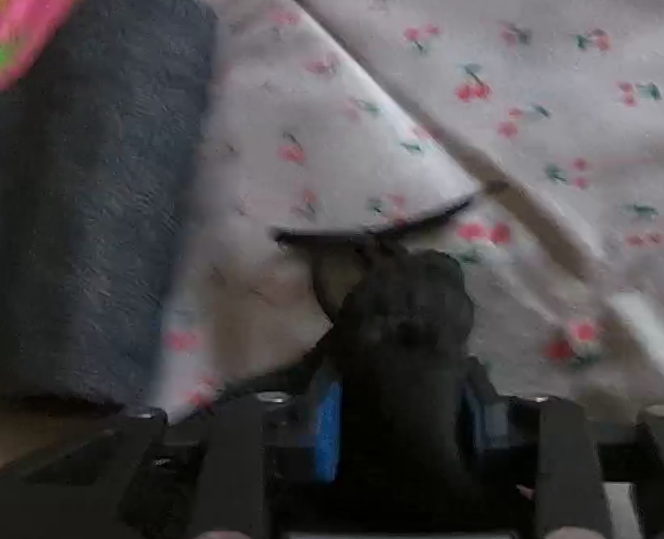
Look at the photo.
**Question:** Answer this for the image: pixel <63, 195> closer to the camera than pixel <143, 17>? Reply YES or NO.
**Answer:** YES

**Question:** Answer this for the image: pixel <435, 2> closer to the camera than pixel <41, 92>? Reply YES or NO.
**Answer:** YES

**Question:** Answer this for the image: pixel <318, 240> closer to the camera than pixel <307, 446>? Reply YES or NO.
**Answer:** NO

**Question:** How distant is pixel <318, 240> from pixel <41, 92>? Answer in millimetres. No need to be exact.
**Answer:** The distance is about 165 mm.

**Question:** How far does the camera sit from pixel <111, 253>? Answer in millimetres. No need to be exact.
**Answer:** 218 mm.

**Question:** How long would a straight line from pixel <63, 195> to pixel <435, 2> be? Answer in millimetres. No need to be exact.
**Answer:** Straight line: 165 mm.

